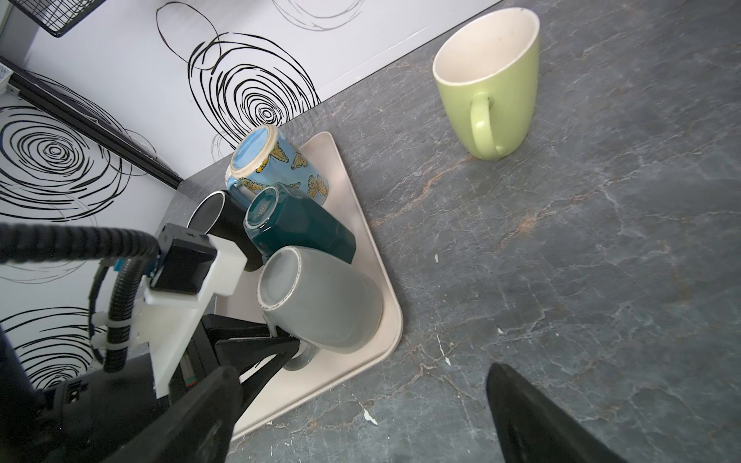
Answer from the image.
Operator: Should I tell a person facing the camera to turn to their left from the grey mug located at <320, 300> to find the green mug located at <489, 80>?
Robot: yes
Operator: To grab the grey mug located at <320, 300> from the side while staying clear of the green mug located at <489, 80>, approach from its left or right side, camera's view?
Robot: left
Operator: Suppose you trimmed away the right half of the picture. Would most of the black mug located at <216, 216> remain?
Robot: yes
